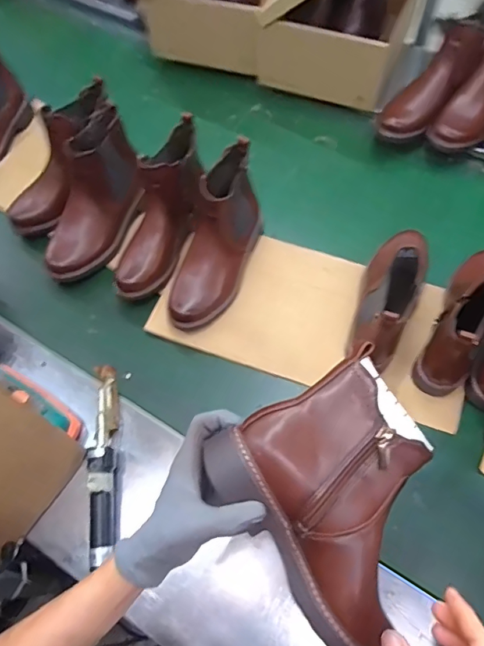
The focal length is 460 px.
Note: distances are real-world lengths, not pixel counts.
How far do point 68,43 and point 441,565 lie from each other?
1.708 m

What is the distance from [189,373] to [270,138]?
1.762 feet

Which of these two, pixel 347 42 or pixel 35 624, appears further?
pixel 347 42

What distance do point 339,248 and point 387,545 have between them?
51.6 centimetres

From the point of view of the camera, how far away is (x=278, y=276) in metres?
0.805

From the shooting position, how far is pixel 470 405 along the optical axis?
67.4 centimetres

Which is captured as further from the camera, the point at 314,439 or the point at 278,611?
the point at 278,611

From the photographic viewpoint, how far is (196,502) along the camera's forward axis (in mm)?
361

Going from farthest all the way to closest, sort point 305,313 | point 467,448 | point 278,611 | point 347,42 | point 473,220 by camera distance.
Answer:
point 347,42, point 473,220, point 305,313, point 467,448, point 278,611

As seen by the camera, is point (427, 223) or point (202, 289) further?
point (427, 223)

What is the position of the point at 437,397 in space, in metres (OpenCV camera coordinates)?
(0.305, 0.118, 0.700)

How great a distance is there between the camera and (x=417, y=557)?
639 millimetres

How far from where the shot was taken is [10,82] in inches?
40.40

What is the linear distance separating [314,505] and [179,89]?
3.413ft

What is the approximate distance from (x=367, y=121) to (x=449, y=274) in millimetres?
434

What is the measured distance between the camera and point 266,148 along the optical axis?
977 millimetres

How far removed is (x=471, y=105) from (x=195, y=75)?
1.994 ft

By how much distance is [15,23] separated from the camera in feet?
4.871

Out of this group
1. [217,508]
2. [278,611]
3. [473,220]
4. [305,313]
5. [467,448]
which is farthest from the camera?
[473,220]

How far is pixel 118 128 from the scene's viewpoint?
842 mm

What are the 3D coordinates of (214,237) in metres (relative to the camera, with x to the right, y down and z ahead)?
(-0.042, -0.133, 0.765)

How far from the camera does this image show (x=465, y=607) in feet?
1.023

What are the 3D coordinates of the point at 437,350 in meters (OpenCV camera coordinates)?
(0.279, 0.042, 0.644)
